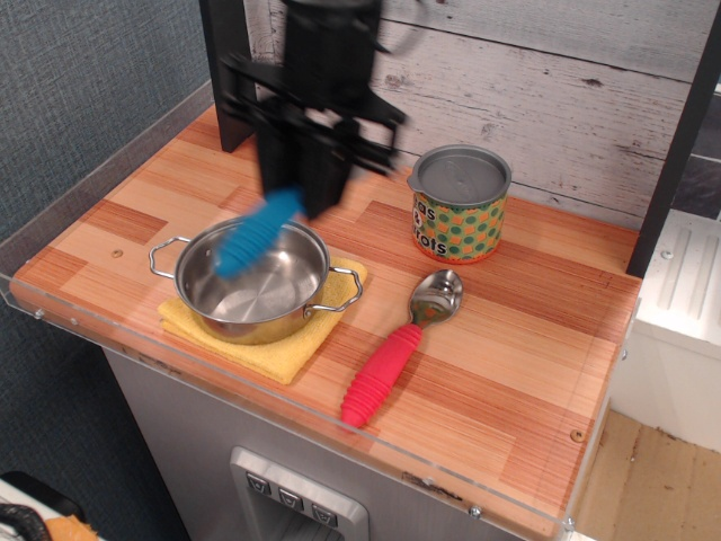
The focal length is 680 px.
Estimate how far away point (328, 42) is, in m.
0.306
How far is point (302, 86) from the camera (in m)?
0.323
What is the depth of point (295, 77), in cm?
32.3
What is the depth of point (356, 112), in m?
0.318
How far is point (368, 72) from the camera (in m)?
0.347
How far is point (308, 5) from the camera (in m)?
0.293
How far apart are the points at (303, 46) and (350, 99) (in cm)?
3.3
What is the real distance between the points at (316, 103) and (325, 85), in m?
0.010
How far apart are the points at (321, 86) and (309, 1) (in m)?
0.039
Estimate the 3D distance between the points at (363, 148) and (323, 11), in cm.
6.6
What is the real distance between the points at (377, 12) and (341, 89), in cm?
4.1
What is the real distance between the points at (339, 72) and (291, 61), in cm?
2.3
